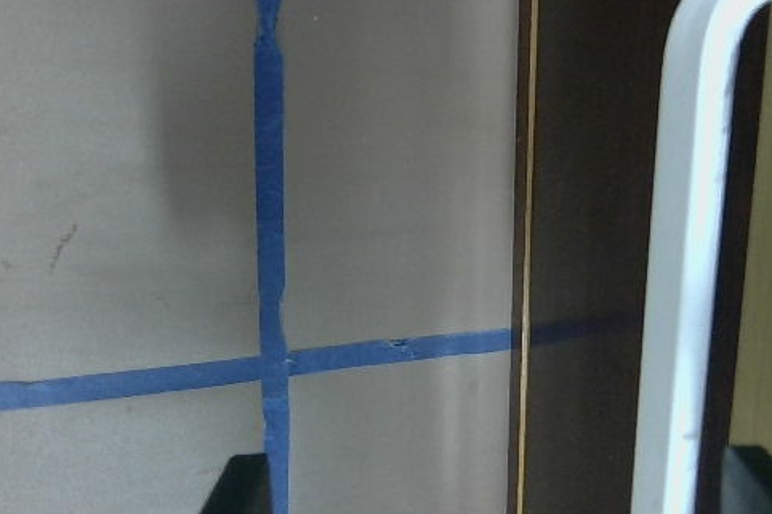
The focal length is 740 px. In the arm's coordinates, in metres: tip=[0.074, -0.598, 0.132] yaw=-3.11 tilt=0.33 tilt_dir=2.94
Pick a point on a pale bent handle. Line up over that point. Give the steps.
Pale bent handle: pixel (715, 12)
Spot straight below the gripper: (353, 285)
Offset right in the picture ≈ 0.036 m
Offset up in the picture ≈ 0.094 m
Picture right, in the arm's axes = (cos(yaw), sin(yaw)) = (cos(-3.11), sin(-3.11)) = (-1.000, -0.032)
Picture up, in the arm's axes = (-sin(yaw), cos(yaw)) = (0.032, -1.000)
Move = offset right · picture right + offset up · picture up = 0.036 · (-1.000, -0.032) + 0.094 · (0.032, -1.000) = (-0.033, -0.095) m
Goal = tip + move = (0.074, -0.598) + (-0.033, -0.095) = (0.041, -0.693) m
Length of the move = √((-0.033)² + (-0.095)²) = 0.101 m
Already lined up (within 0.02 m)? 0.101 ≥ 0.02, so no
